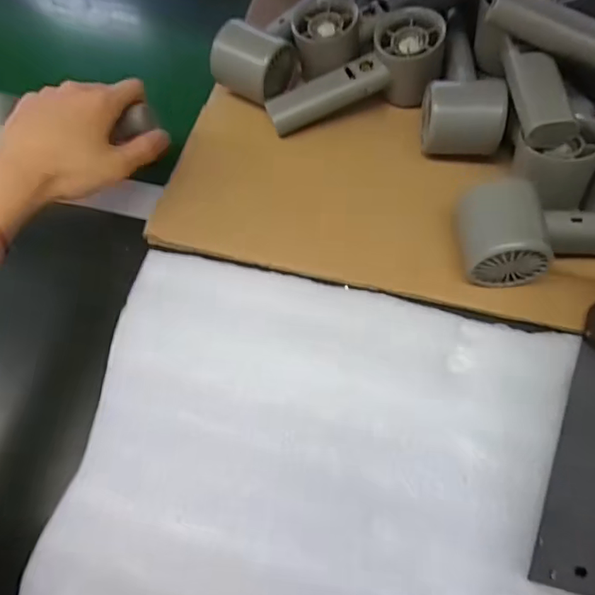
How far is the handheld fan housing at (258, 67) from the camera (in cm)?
42.8
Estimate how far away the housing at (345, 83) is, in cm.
41.8
